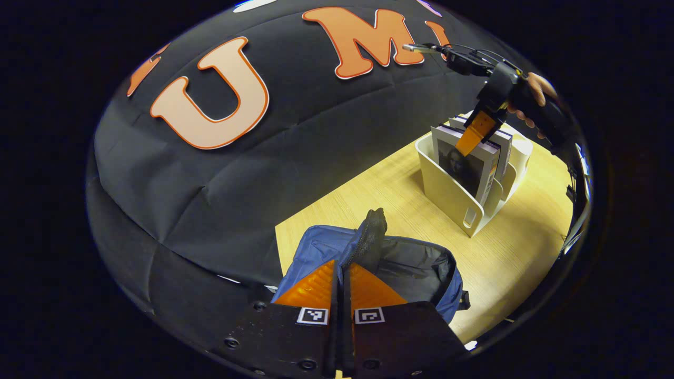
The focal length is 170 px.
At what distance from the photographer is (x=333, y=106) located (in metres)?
0.399

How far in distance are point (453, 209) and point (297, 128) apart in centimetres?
47.2

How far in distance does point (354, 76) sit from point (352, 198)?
441 mm

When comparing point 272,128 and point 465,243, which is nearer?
point 465,243

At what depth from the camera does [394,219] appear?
0.458 metres

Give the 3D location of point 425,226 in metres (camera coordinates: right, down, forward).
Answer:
(0.241, 0.099, 0.399)

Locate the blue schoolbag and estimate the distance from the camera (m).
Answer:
(320, 247), 0.387 m

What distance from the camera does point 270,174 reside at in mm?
495

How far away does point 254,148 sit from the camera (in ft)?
1.370

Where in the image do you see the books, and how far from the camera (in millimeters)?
(466, 163), 257 millimeters

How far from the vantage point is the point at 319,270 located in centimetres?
12.3

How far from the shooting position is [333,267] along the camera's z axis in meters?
0.130

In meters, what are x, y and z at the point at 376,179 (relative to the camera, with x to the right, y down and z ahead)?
(0.145, -0.055, 0.587)

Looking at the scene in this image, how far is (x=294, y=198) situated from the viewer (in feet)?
1.955

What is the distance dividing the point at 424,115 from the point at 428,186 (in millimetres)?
339

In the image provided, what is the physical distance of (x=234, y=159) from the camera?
0.416 m

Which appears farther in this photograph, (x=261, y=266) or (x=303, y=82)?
(x=261, y=266)

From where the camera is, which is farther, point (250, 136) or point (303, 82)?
point (250, 136)

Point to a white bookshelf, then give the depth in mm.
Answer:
(447,189), 326 mm

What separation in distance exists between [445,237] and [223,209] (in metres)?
0.684
